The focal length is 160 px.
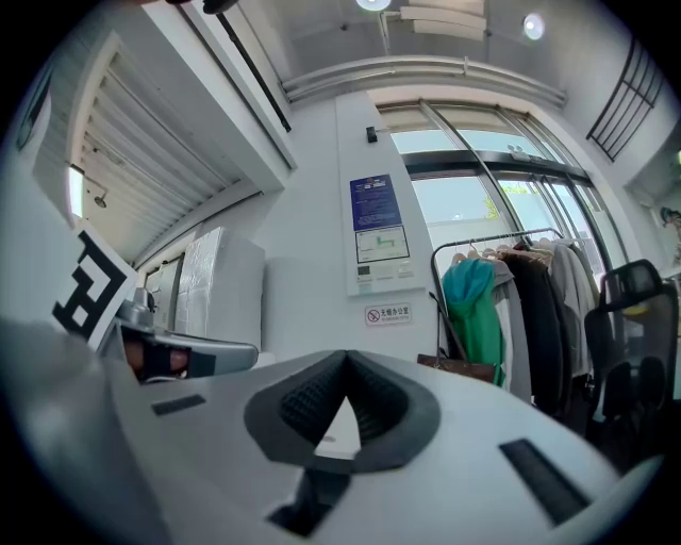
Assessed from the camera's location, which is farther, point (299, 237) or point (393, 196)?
point (299, 237)

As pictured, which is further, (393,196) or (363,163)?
(363,163)

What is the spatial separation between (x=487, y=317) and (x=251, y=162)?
1.826 meters

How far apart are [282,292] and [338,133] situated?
175.2 cm

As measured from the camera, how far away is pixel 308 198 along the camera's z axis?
1.222 metres

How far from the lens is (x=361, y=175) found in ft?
3.723

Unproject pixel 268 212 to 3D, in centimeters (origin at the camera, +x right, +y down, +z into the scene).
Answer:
(-67.4, -52.0, 130.7)

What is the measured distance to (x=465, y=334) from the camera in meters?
0.654

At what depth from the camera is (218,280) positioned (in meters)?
0.678

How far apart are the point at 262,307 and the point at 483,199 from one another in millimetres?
2193

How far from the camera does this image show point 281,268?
1075mm

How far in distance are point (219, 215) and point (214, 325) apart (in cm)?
157.7

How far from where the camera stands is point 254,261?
929 millimetres

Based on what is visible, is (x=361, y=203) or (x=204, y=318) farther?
(x=361, y=203)

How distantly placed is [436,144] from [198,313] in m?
2.747

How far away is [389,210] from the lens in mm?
971

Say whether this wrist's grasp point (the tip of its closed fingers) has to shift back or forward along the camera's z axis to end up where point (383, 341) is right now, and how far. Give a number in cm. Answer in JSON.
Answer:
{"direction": "forward", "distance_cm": 68.2}

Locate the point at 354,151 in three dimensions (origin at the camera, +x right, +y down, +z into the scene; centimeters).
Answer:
(9.5, -108.3, 126.4)

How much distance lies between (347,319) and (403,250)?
1.638 ft

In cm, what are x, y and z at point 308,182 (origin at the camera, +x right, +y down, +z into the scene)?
(-32.0, -77.7, 129.3)

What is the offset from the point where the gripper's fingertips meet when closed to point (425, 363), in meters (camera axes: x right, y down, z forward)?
(0.396, 0.395, 0.557)

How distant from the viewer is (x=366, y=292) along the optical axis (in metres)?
0.849

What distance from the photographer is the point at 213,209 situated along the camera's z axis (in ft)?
5.037

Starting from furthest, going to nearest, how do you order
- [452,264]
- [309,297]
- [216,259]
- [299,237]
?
[299,237] → [309,297] → [452,264] → [216,259]

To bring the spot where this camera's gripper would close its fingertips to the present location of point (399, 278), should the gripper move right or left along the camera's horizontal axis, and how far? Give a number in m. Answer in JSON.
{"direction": "right", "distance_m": 0.300}

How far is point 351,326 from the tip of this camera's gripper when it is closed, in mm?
788

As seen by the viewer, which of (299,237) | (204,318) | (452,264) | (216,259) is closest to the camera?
(204,318)
